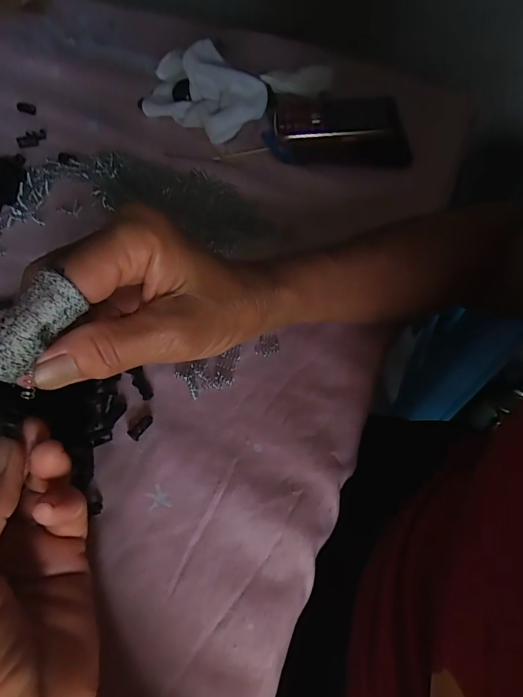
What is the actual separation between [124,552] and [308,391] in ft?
0.472

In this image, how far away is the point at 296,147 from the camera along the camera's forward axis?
417mm

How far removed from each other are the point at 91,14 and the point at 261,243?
18.47 inches

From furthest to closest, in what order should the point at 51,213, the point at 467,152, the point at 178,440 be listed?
the point at 467,152
the point at 51,213
the point at 178,440

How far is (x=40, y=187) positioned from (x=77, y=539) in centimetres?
32.2

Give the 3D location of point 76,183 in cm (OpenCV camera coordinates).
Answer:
(-17.0, -15.2, 38.7)

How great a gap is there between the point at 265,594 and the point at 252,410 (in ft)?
0.342

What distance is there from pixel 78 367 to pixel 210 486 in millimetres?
110

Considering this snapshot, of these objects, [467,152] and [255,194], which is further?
[467,152]

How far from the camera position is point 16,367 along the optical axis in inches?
6.36

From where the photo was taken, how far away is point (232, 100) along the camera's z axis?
429mm

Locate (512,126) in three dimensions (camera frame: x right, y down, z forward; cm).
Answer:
(41.7, -36.8, 69.9)

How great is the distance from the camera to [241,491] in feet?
0.792

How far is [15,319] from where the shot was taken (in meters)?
0.160

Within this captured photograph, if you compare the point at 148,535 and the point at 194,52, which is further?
the point at 194,52

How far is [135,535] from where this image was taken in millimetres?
230

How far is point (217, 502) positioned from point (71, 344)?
0.402ft

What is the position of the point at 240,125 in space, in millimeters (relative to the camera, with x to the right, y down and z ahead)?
(-21, -225, 425)

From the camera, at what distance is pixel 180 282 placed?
0.629 feet

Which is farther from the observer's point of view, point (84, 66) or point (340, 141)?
point (84, 66)

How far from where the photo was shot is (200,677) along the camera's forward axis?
197 mm

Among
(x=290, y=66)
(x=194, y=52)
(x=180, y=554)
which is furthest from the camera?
(x=290, y=66)

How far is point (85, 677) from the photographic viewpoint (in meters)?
0.163
